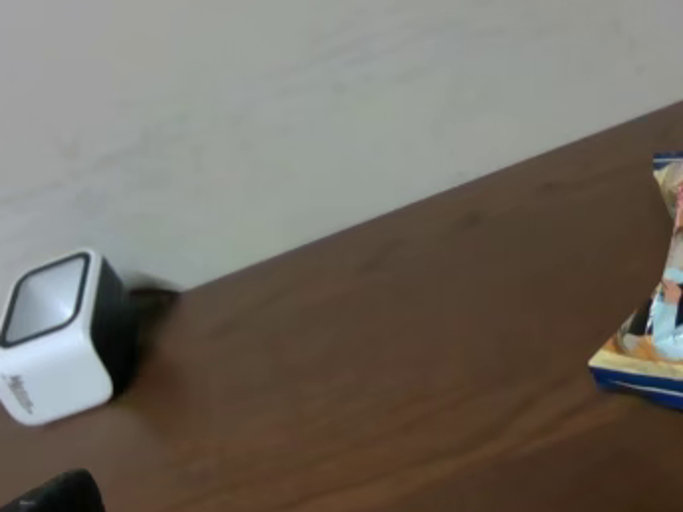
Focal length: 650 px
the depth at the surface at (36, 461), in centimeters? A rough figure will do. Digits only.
46
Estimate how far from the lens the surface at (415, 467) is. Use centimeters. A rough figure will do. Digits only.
32
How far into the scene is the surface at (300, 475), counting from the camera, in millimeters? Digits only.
349
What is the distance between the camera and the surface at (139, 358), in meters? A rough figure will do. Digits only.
0.54
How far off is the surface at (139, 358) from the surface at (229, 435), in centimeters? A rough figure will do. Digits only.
16
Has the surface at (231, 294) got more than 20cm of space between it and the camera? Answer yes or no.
yes
